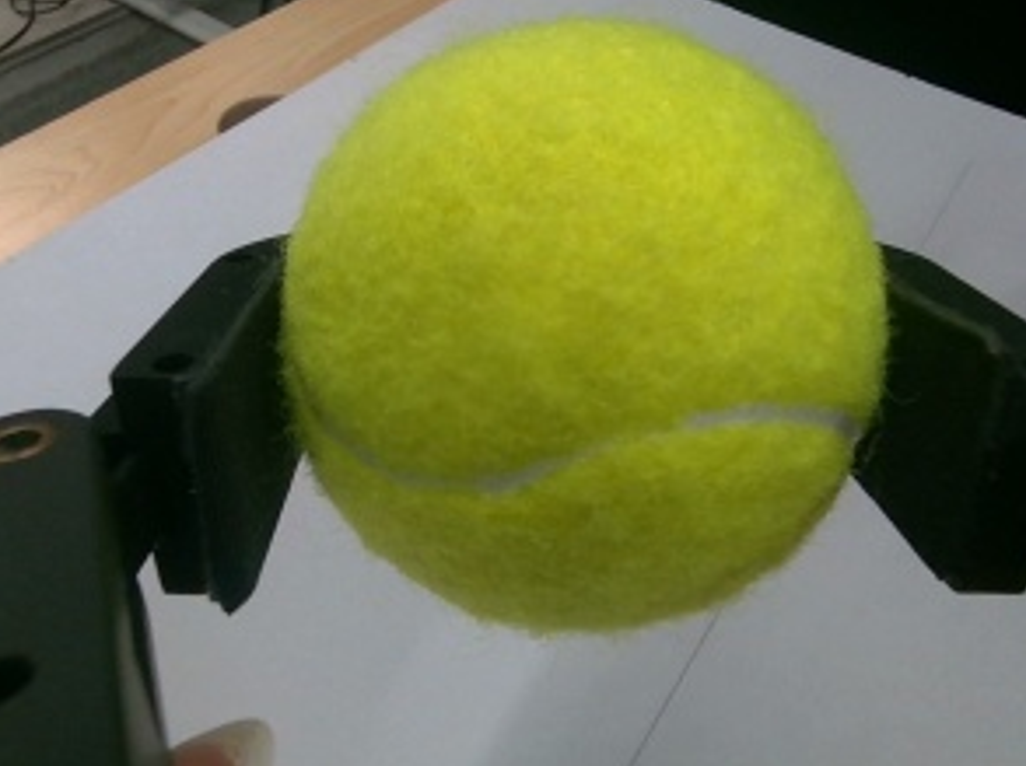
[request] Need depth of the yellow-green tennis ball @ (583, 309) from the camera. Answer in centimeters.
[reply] The camera is 6.9 cm from the yellow-green tennis ball @ (583, 309).
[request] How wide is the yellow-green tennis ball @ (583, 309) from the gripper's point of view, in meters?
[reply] I'd say 0.065 m.
